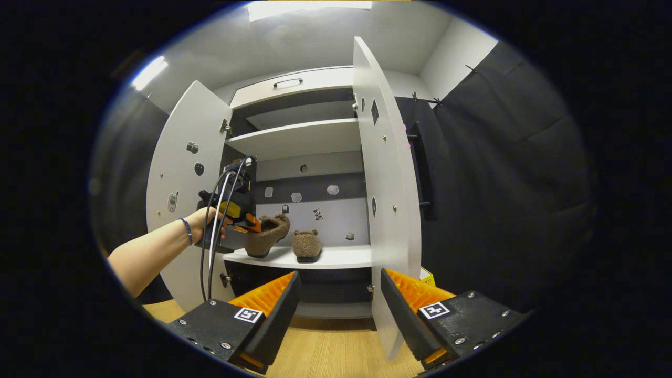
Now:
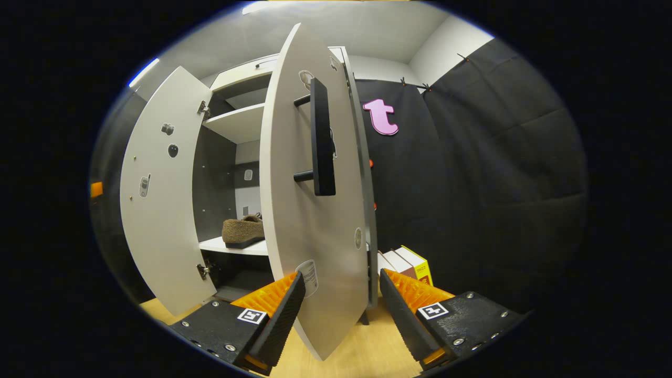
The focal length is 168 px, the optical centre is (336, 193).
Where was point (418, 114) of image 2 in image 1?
[430, 131]
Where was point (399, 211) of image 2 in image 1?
hidden
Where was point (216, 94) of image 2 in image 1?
[236, 112]
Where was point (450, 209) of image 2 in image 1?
[460, 224]
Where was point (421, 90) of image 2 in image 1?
[432, 105]
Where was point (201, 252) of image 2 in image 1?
[225, 262]
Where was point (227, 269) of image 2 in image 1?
[246, 279]
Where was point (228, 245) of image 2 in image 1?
[250, 257]
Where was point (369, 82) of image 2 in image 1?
hidden
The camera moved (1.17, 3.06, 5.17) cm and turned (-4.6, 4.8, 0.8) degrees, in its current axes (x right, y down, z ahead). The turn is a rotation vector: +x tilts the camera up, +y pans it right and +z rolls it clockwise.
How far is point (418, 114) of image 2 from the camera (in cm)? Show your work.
Match in image 1: (430, 131)
Lens distortion: too large to triangulate
Depth by eye ≈ 93.3 cm
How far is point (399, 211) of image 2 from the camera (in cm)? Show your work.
Match in image 1: hidden, so can't triangulate
Depth by eye ≈ 84.8 cm
